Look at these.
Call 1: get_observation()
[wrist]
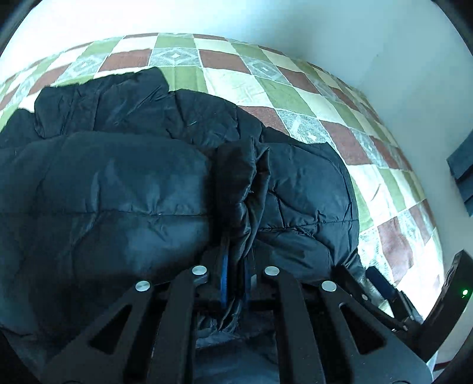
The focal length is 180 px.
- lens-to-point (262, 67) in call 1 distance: 33.8 cm
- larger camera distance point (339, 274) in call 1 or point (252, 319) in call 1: Point (339, 274) in call 1
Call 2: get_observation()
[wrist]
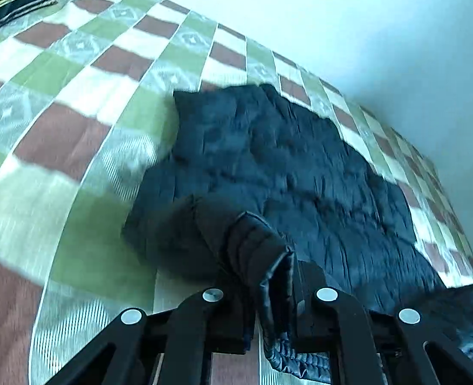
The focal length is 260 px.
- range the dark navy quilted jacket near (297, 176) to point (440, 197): 87.8 cm
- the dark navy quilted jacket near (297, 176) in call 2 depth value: 36.5 cm
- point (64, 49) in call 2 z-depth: 34.1 cm
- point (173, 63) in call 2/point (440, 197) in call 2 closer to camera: Point (173, 63) in call 2
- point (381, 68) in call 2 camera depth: 81.6 cm
